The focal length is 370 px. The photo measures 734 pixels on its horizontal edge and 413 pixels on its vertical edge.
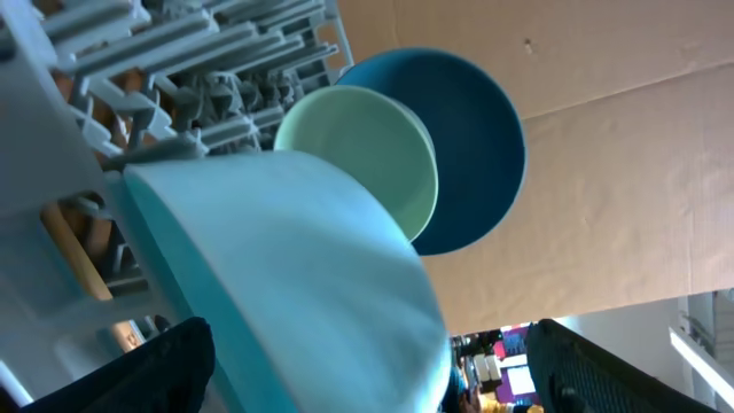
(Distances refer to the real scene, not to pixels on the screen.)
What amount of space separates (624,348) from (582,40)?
3.881 meters

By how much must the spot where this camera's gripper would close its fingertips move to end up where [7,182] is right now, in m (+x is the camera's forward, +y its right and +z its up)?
(0.004, -0.096, 0.040)

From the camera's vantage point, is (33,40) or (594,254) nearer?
(33,40)

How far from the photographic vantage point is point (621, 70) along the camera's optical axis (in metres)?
0.593

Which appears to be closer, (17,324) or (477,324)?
(17,324)

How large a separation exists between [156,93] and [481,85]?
0.257m

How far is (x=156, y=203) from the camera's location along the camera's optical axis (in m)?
0.100

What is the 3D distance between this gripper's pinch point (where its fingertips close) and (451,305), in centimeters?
70.6

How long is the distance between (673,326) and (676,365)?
1.418ft

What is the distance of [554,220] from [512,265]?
4.52 inches

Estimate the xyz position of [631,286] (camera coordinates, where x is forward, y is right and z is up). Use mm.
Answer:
(711, 504, -153)

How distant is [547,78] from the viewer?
1.991 feet

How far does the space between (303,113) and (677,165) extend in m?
0.687

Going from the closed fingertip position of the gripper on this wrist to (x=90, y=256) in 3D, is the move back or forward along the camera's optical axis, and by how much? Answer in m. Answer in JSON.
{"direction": "forward", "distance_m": 0.084}

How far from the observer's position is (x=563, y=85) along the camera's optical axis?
0.609 metres

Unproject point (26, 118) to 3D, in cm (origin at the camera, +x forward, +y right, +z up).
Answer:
(9.4, -8.7, 2.2)

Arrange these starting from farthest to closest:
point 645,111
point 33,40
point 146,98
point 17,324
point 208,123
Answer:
point 645,111 > point 208,123 > point 146,98 > point 17,324 > point 33,40

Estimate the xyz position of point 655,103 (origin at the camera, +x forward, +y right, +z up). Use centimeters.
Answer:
(60.3, 46.7, 16.9)

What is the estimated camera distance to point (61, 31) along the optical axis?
0.139m

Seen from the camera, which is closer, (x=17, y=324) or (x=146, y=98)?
(x=17, y=324)

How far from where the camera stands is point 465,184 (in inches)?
14.58

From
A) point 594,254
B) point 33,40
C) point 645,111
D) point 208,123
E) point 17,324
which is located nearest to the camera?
point 33,40

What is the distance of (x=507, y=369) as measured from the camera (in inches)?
97.03

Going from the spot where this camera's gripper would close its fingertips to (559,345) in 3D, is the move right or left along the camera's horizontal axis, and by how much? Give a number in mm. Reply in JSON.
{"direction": "right", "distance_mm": 44}

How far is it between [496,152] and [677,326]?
4197 millimetres

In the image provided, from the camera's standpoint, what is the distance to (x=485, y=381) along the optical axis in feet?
7.412

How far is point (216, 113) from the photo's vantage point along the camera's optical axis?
310mm
